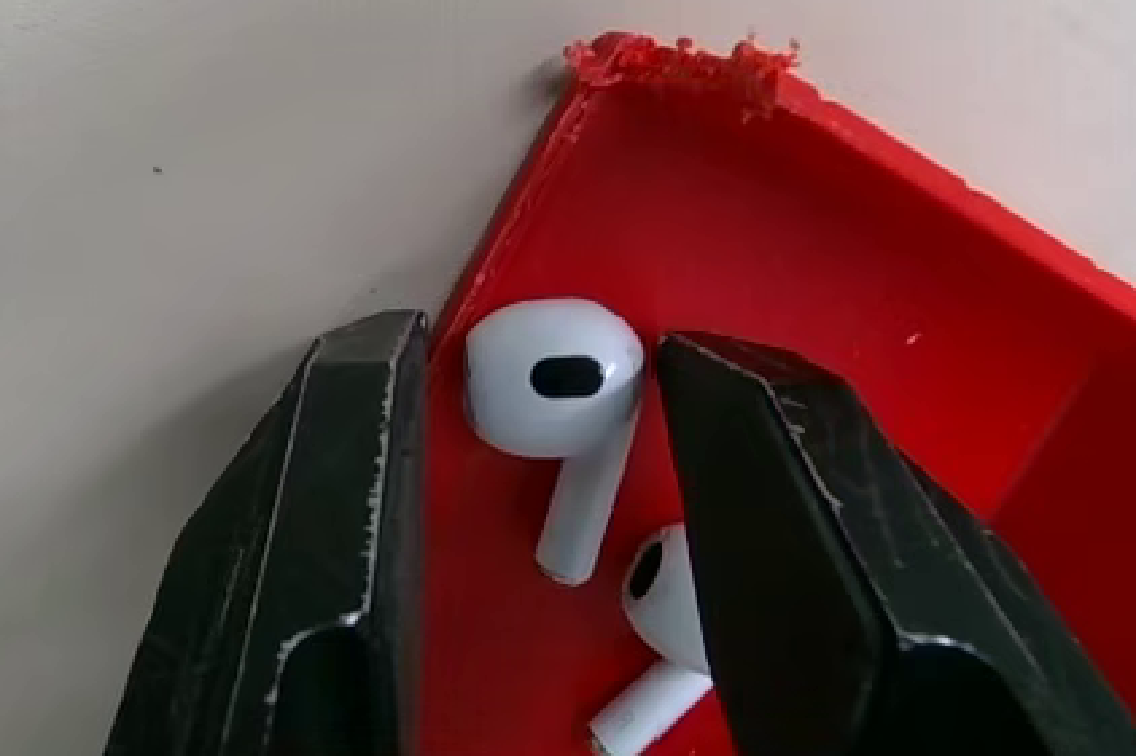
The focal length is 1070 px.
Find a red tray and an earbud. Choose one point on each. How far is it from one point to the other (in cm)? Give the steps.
Red tray: pixel (695, 192), depth ≈ 10.7 cm
Earbud: pixel (558, 361), depth ≈ 10.2 cm
Offset across the image ≈ 2.2 cm
Depth offset = 10.7 − 10.2 = 0.5 cm
Distance = √(offset across the image² + depth offset²) = √(2.2² + 0.5²) = 2.3 cm
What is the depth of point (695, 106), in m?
0.100
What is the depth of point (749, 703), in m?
0.075
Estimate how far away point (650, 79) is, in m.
0.100
